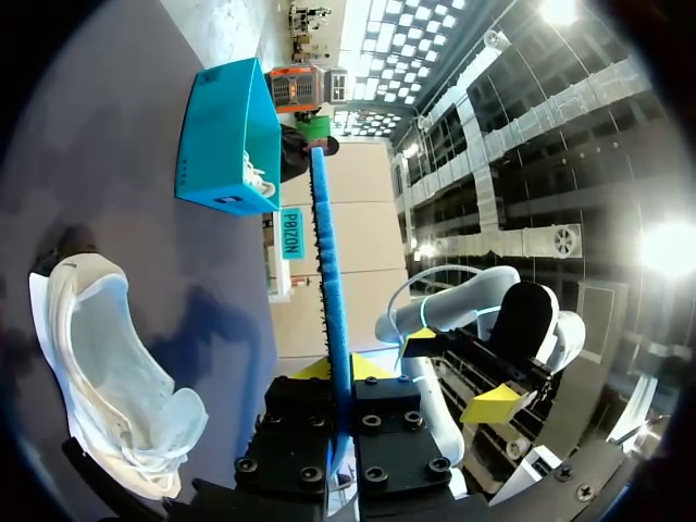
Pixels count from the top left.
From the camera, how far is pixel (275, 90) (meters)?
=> approx. 2.618 meters
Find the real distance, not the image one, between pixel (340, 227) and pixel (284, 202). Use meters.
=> approx. 0.707 meters
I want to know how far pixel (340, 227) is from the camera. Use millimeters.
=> approx. 2408 millimeters
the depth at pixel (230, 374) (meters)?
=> approx. 0.484 meters
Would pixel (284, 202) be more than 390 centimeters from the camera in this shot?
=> no
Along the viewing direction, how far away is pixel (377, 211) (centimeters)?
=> approx. 245.9 centimeters
